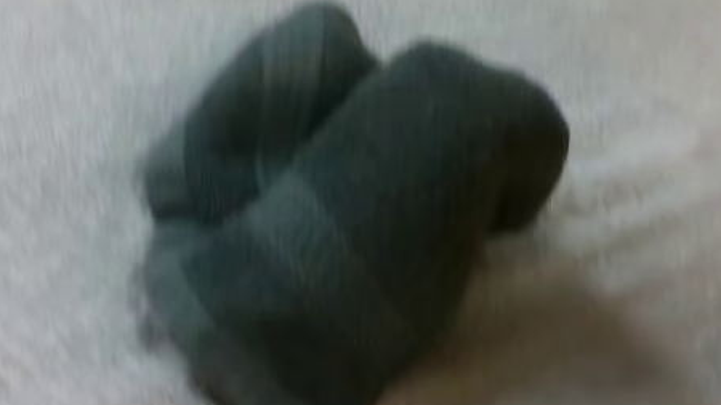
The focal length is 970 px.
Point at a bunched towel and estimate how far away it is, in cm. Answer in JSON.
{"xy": [346, 236], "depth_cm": 34.8}
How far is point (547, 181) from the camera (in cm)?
42.9
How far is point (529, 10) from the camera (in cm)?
58.2
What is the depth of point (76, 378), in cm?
34.9
